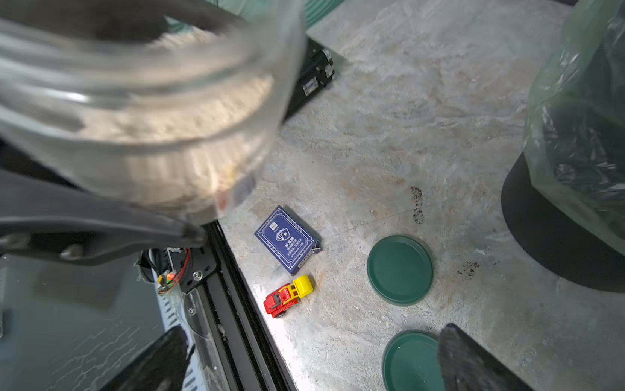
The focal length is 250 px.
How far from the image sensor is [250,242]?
1.380 ft

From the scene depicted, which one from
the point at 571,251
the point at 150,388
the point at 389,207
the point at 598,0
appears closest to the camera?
the point at 150,388

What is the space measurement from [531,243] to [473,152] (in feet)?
0.477

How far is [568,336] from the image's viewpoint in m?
0.280

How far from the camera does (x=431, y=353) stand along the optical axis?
291 millimetres

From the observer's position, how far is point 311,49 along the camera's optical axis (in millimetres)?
496

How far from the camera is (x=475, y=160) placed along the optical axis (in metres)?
0.385

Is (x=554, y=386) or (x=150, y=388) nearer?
(x=150, y=388)

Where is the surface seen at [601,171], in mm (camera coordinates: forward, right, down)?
(168, 187, -14)

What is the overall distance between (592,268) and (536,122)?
169 mm

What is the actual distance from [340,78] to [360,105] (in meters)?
0.085

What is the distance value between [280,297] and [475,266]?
0.258 m

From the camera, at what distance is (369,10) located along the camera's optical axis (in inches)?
23.35

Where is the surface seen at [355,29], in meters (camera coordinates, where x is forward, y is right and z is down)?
(0.578, 0.098, -0.353)

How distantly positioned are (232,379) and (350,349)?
0.162 m

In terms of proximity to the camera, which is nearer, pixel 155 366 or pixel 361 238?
pixel 155 366

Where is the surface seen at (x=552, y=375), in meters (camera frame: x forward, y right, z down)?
(0.271, 0.251, 0.176)

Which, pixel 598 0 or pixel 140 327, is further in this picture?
pixel 140 327

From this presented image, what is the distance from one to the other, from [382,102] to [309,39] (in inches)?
7.61

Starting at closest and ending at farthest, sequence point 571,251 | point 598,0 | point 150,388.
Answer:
point 150,388 → point 598,0 → point 571,251

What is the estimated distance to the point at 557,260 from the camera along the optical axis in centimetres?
28.2

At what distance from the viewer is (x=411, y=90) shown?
0.467 m

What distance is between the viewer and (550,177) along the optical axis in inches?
7.65
